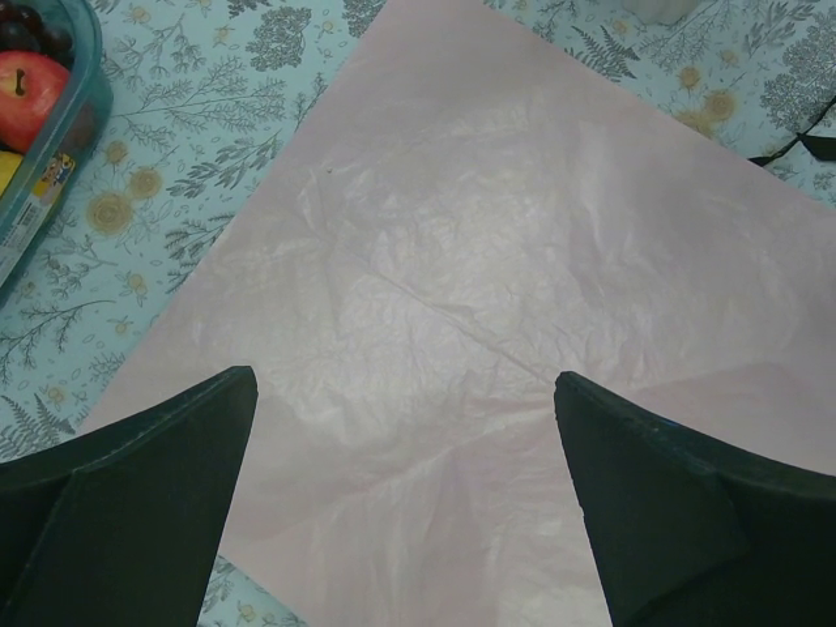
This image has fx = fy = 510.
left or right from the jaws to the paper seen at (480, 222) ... Right
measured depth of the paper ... 458mm
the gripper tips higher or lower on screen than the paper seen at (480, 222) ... Lower
